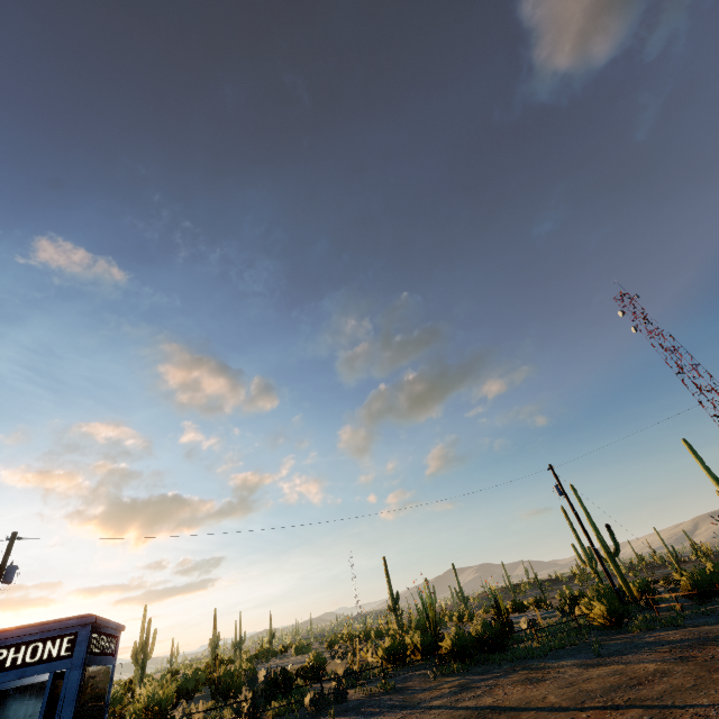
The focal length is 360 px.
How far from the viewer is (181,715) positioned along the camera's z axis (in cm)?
1330

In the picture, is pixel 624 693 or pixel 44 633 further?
pixel 624 693

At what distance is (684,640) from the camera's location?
41.0ft

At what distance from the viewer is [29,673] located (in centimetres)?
253

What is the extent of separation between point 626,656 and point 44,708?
1637 cm

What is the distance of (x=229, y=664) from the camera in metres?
77.8

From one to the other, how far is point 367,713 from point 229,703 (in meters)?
5.91

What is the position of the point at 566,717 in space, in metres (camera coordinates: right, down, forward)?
(4.47, 7.71, 7.75)

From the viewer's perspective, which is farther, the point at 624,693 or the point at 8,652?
the point at 624,693

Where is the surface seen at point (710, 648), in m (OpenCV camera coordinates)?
(10.49, 8.64, 10.74)

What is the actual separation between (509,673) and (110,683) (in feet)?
51.0

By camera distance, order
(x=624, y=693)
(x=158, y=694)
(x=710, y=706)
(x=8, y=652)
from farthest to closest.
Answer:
(x=158, y=694) > (x=624, y=693) > (x=710, y=706) > (x=8, y=652)

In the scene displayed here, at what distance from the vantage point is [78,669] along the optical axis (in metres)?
2.60

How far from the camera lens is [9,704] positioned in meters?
3.03

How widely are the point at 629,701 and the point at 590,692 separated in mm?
1559

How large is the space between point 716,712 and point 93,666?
964 cm

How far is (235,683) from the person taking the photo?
856 inches

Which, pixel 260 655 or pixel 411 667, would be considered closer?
pixel 411 667

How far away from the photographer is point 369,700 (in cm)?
1405

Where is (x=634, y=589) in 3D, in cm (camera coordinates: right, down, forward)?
(2225, 1861, 2912)

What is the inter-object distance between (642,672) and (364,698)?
10296mm

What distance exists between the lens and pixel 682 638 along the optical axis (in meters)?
13.0

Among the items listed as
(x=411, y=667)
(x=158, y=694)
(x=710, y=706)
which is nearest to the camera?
(x=710, y=706)
